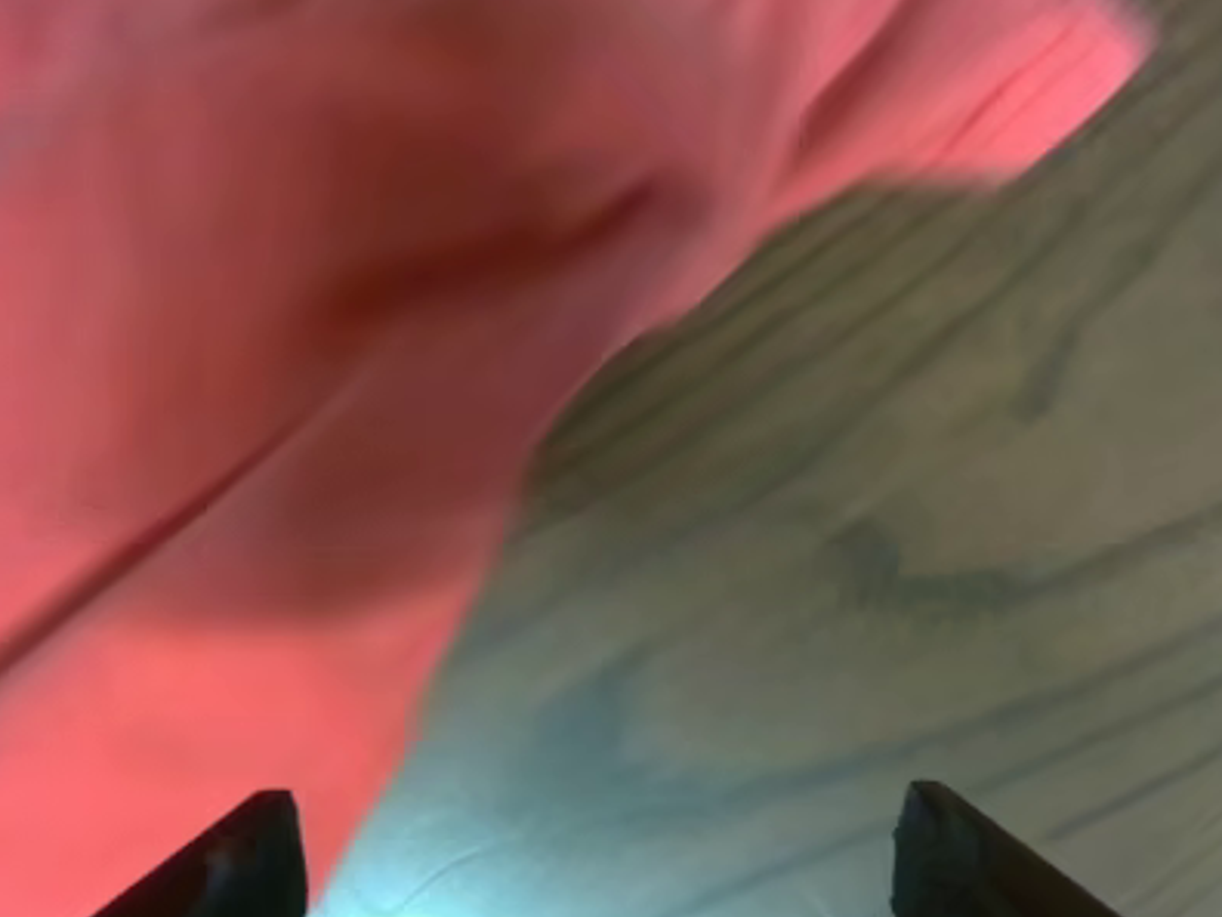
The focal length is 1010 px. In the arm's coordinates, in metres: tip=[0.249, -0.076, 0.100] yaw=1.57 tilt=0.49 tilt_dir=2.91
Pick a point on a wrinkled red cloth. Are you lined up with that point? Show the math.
Wrinkled red cloth: at (146, 248)
Going straight down, the gripper lands at: (527, 698)
Offset right in the picture ≈ -0.077 m
Offset up in the picture ≈ 0.090 m
Picture right, in the arm's axes = (cos(yaw), sin(yaw)) = (cos(1.57), sin(1.57)) = (0.001, 1.000)
Picture up, in the arm's axes = (-sin(yaw), cos(yaw)) = (-1.000, 0.001)
Move = offset right · picture right + offset up · picture up = -0.077 · (0.001, 1.000) + 0.090 · (-1.000, 0.001) = (-0.090, -0.077) m
New position = tip + move = (0.249, -0.076) + (-0.090, -0.077) = (0.159, -0.153) m
Length of the move = √((-0.090)² + (-0.077)²) = 0.118 m
Lined up (within 0.02 m)? 0.118 ≥ 0.02, so no
